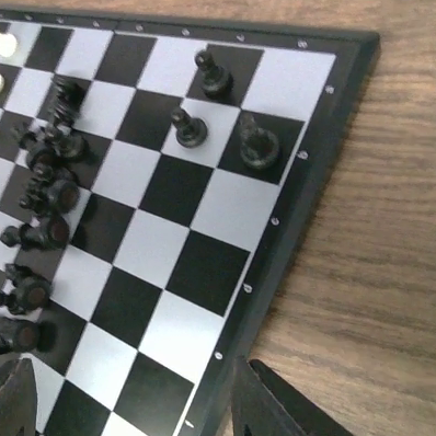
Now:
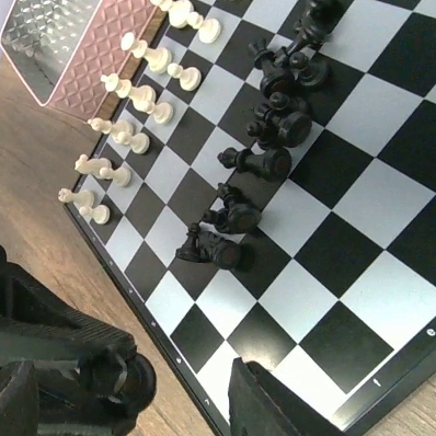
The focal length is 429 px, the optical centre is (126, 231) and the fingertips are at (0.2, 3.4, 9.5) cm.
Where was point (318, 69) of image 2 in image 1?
[74, 141]
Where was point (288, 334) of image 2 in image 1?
[101, 403]
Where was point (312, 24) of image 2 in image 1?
[61, 104]
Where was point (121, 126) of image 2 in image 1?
out of view
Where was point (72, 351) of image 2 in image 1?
out of view
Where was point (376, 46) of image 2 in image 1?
[116, 117]
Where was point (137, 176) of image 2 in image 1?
out of view
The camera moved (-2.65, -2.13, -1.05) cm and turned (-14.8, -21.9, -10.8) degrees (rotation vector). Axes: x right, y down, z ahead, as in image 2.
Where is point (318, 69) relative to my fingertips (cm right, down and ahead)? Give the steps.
Same point in image 1: (74, 141)
Lens distortion: small
Without the rotation = (74, 141) rotated by (14.8, 21.9, 10.8) degrees = (276, 16)
Shift in y = 16 - 69 = -53 px
Pixels from centre = 16 - 231 = -215 px
Depth = (focal length · move down - pixels from centre · move ahead) / shift = (429 · (-2.13) - (-215) · (-1.05)) / (-53) = (-913.77 - 225.75) / (-53) = -1139.52 / (-53) = 21.5 cm
Right of the camera = (x - centre x) · depth / focal length = (318 - 126) · 21.5 / 429 = 9.6 cm
Down from the camera = (y - centre y) · depth / focal length = (69 - 231) · 21.5 / 429 = -8.1 cm
Offset = (right, down, depth) - fingertips = (9.6, -8.1, 21.5) - (0.2, 3.4, 9.5) = (9.4, -11.5, 12.0) cm
Would the fingertips close on that exact spot? no
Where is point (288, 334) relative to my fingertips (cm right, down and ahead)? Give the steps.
Same point in image 1: (101, 403)
Lens distortion: small
Without the rotation = (101, 403) rotated by (14.8, 21.9, 10.8) degrees = (244, 296)
Shift in x = 244 - 288 = -44 px
Pixels from centre = 244 - 126 = 118 px
Depth = (focal length · move right - pixels from centre · move ahead) / shift = (429 · (-2.65) - 118 · (-1.05)) / (-44) = (-1136.85 - (-123.9)) / (-44) = -1012.95 / (-44) = 23.0 cm
Right of the camera = (x - centre x) · depth / focal length = (288 - 126) · 23.0 / 429 = 8.7 cm
Down from the camera = (y - centre y) · depth / focal length = (334 - 231) · 23.0 / 429 = 5.5 cm
Offset = (right, down, depth) - fingertips = (8.7, 5.5, 23.0) - (0.2, 3.4, 9.5) = (8.5, 2.1, 13.5) cm
Would the fingertips close on that exact spot? no
